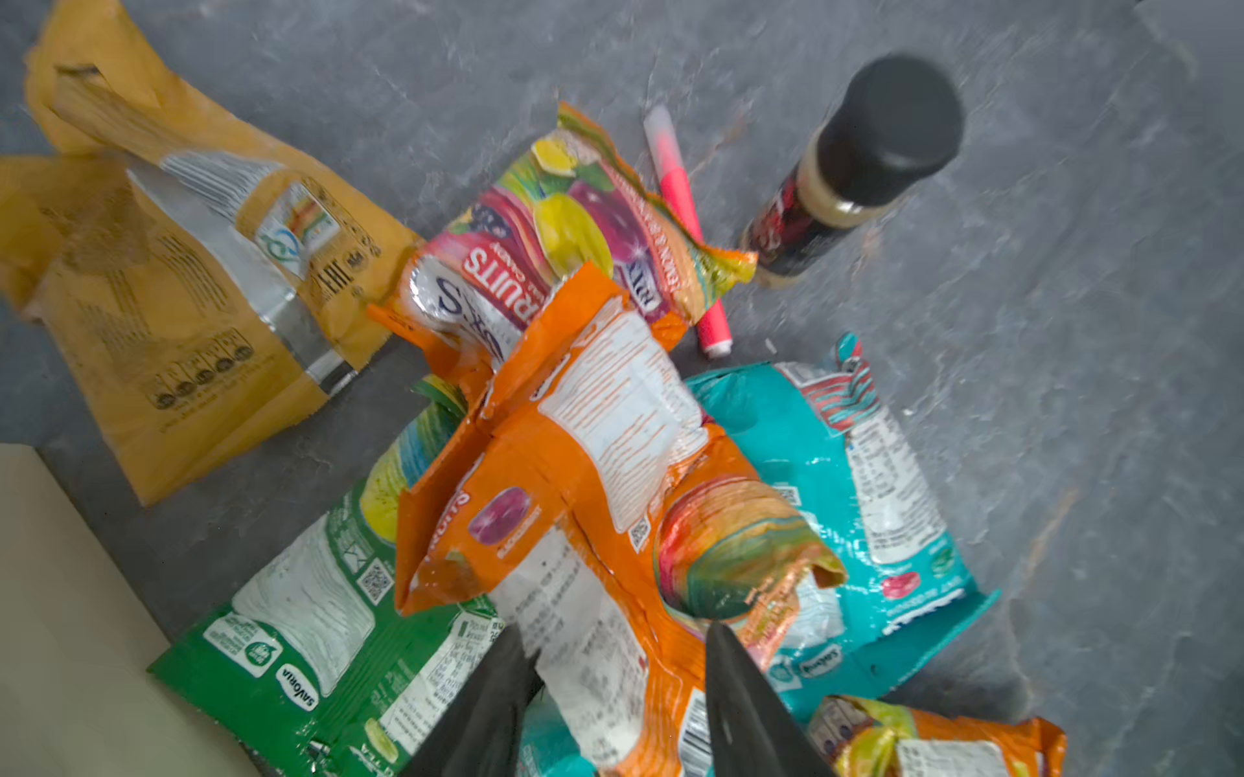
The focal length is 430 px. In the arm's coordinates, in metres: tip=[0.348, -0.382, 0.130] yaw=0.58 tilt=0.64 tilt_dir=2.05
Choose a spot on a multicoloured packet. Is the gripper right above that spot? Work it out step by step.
Multicoloured packet: at (572, 228)
Going straight down, the gripper lands at: (605, 600)
Error right in the image ≈ -0.012 m
Error up in the image ≈ 0.141 m
Image right, in the arm's axes = (cos(yaw), sin(yaw)) = (cos(0.58), sin(0.58)) = (0.836, 0.548)
Image up, in the arm's axes = (-sin(yaw), cos(yaw)) = (-0.548, 0.836)
Move = error right × image right + error up × image up = -0.012 × (0.836, 0.548) + 0.141 × (-0.548, 0.836) = (-0.087, 0.111) m
Goal = tip + move = (0.348, -0.382) + (-0.087, 0.111) = (0.261, -0.271) m
Length of the move = √((-0.087)² + 0.111²) = 0.141 m
Lined up (within 0.02 m)? 0.141 ≥ 0.02, so no
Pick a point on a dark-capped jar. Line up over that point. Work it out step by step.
Dark-capped jar: at (847, 175)
Going straight down, the gripper lands at: (605, 600)
Error right in the image ≈ 0.086 m
Error up in the image ≈ 0.130 m
Image right, in the arm's axes = (cos(yaw), sin(yaw)) = (cos(0.58), sin(0.58)) = (0.836, 0.548)
Image up, in the arm's axes = (-sin(yaw), cos(yaw)) = (-0.548, 0.836)
Move = error right × image right + error up × image up = 0.086 × (0.836, 0.548) + 0.130 × (-0.548, 0.836) = (0.001, 0.156) m
Goal = tip + move = (0.348, -0.382) + (0.001, 0.156) = (0.349, -0.226) m
Length of the move = √(0.001² + 0.156²) = 0.156 m
Lined up before moving (within 0.02 m)? 0.156 ≥ 0.02, so no
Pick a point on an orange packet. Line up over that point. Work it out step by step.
Orange packet: at (572, 484)
Going straight down, the gripper lands at: (605, 600)
Error right in the image ≈ -0.009 m
Error up in the image ≈ 0.031 m
Image right, in the arm's axes = (cos(yaw), sin(yaw)) = (cos(0.58), sin(0.58)) = (0.836, 0.548)
Image up, in the arm's axes = (-sin(yaw), cos(yaw)) = (-0.548, 0.836)
Move = error right × image right + error up × image up = -0.009 × (0.836, 0.548) + 0.031 × (-0.548, 0.836) = (-0.025, 0.021) m
Goal = tip + move = (0.348, -0.382) + (-0.025, 0.021) = (0.323, -0.361) m
Length of the move = √((-0.025)² + 0.021²) = 0.033 m
Lined up before moving (within 0.02 m)? 0.033 ≥ 0.02, so no
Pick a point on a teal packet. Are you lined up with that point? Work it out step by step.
Teal packet: at (862, 471)
Going straight down, the gripper lands at: (605, 600)
Error right in the image ≈ 0.112 m
Error up in the image ≈ 0.034 m
Image right, in the arm's axes = (cos(yaw), sin(yaw)) = (cos(0.58), sin(0.58)) = (0.836, 0.548)
Image up, in the arm's axes = (-sin(yaw), cos(yaw)) = (-0.548, 0.836)
Move = error right × image right + error up × image up = 0.112 × (0.836, 0.548) + 0.034 × (-0.548, 0.836) = (0.075, 0.090) m
Goal = tip + move = (0.348, -0.382) + (0.075, 0.090) = (0.423, -0.292) m
Length of the move = √(0.075² + 0.090²) = 0.117 m
Lined up (within 0.02 m)? 0.117 ≥ 0.02, so no
